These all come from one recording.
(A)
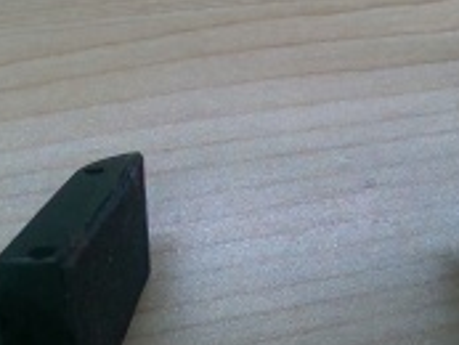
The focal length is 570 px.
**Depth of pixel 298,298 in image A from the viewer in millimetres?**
106

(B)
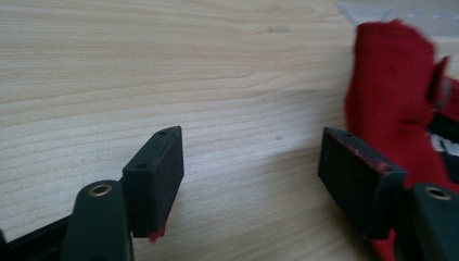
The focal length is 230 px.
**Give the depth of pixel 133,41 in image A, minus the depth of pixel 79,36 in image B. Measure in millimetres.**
-22

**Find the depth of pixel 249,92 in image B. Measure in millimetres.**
166

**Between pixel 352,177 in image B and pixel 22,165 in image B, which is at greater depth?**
pixel 22,165 in image B

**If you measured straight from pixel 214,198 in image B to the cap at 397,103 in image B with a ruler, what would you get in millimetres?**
104

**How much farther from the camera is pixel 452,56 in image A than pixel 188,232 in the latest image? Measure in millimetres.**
24

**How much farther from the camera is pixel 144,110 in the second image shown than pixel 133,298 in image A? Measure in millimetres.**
42

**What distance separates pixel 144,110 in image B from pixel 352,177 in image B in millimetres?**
114

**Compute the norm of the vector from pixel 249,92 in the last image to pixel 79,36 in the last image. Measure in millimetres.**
122

